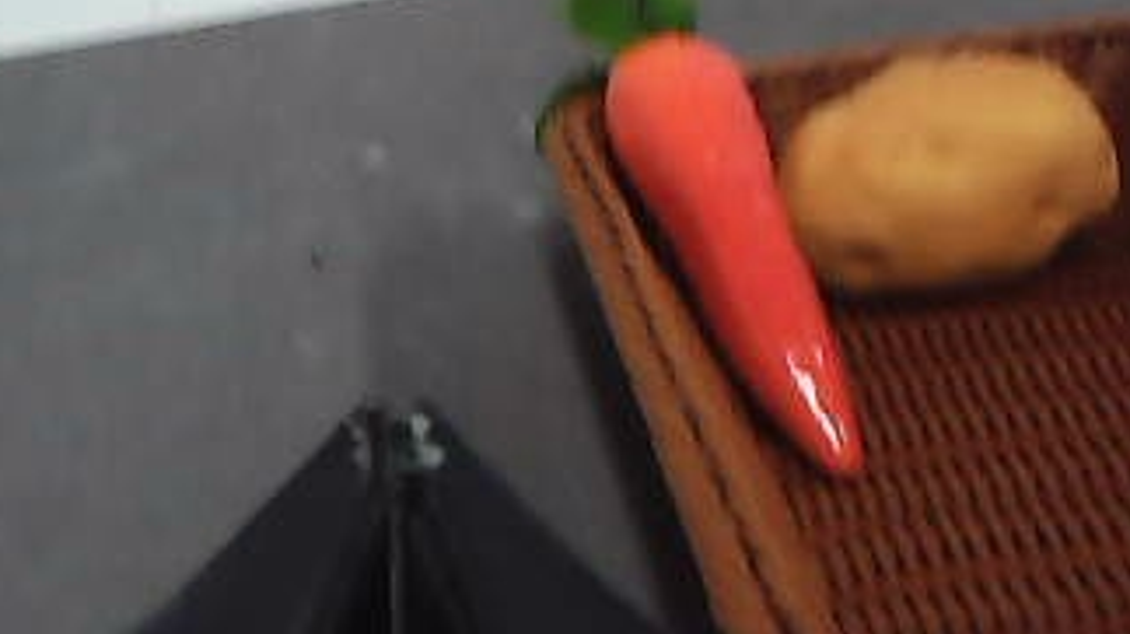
Edge to edge, how wide is the potato, in cm? A rough figure will do. Around 9 centimeters, I'd say.
Give the depth of the potato relative to the camera. Answer in cm. A rough figure will do. About 42 centimeters.
What's the distance between the carrot located at [690, 141] and the potato located at [946, 169], in cm? A rough figure will do. Looks like 7 centimeters.
What's the camera depth reading for the carrot, in cm? A rough figure will do. It's about 43 centimeters away.
